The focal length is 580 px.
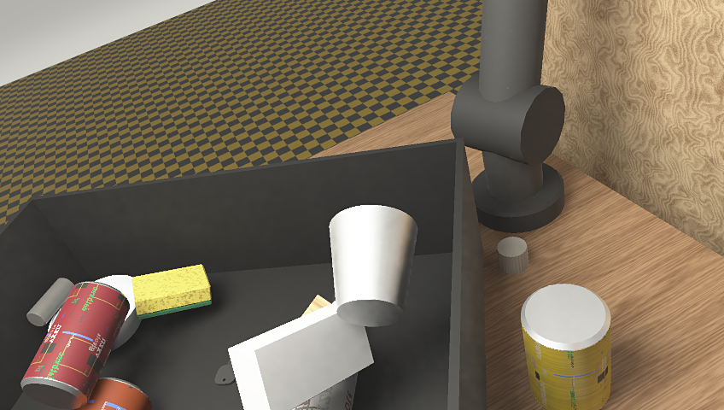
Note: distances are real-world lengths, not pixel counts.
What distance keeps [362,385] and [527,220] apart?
291mm

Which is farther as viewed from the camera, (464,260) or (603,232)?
(603,232)

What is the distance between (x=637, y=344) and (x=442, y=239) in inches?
9.90

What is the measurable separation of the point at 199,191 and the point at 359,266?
1.074 ft

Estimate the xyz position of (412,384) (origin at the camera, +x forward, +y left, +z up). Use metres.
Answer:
(0.609, -0.054, -0.189)

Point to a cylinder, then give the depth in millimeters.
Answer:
(50, 302), 764 millimeters

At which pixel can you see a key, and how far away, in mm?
(225, 374), 680 mm

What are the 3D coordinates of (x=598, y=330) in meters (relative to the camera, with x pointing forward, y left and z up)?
(0.478, -0.195, -0.104)

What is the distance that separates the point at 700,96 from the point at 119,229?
77.7 centimetres

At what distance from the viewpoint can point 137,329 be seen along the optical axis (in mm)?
787

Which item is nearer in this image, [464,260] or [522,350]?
[464,260]

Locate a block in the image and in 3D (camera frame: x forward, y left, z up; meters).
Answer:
(299, 360), at (0.493, 0.054, -0.132)

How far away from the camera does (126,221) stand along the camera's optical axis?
0.797 m

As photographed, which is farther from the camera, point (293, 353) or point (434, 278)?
point (434, 278)

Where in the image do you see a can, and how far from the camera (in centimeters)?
(568, 347), 47.6 centimeters

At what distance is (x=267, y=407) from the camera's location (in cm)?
46.8

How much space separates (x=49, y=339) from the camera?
1.950 ft

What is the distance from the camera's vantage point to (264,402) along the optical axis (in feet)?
1.544

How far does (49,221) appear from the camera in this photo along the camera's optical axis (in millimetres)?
820

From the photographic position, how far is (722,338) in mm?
563

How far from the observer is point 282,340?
48.4cm
